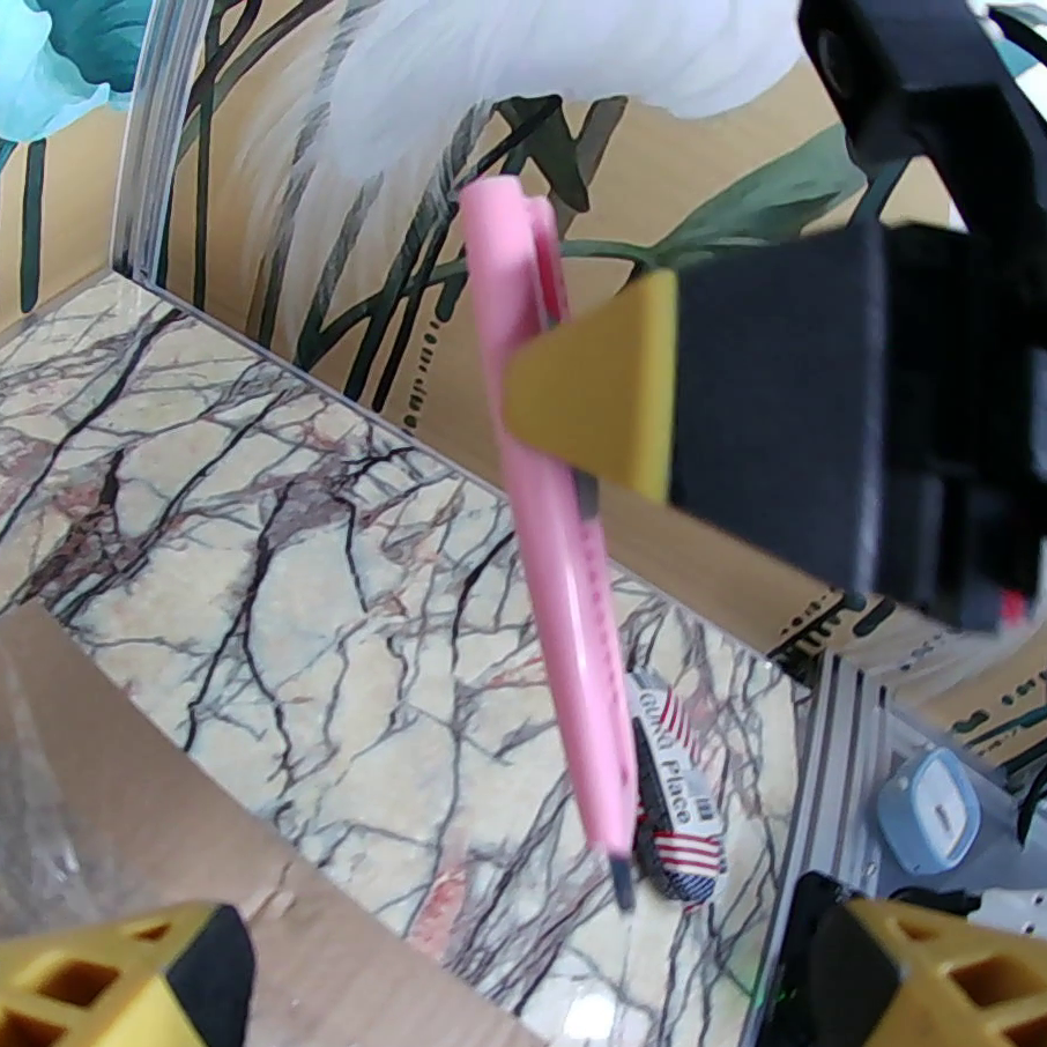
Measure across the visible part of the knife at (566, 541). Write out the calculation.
Physical size ≈ 1.7 cm
Edge pixels: (519, 549), (602, 536)
Apparent size = √((602 - 519)² + (549 - 536)²) = 84 px
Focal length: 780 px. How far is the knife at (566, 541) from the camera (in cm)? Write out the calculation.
Depth = focal length × physical size / apparent size = 780 × 1.7 / 84 = 15.8 cm
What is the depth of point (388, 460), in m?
0.566
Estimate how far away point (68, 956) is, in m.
0.067
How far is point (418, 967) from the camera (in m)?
0.211
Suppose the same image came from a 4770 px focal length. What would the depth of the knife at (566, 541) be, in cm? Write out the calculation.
Depth = focal length × physical size / apparent size = 4770 × 1.7 / 84 = 96.5 cm
